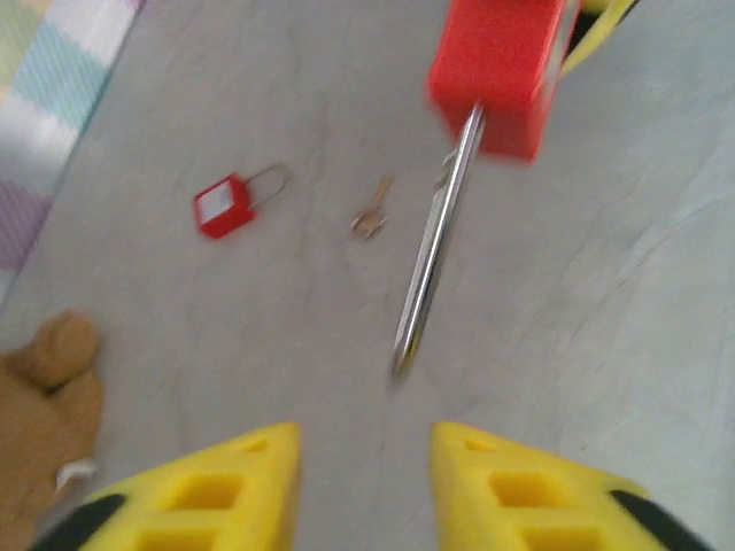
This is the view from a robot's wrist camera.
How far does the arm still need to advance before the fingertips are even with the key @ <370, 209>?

Approximately 0.25 meters

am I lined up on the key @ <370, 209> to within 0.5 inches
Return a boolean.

False

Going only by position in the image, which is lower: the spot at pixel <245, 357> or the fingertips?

The fingertips

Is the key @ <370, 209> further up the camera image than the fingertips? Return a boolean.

True

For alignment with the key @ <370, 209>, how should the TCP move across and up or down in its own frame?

Right: 0.01 meters and down: 0.03 meters

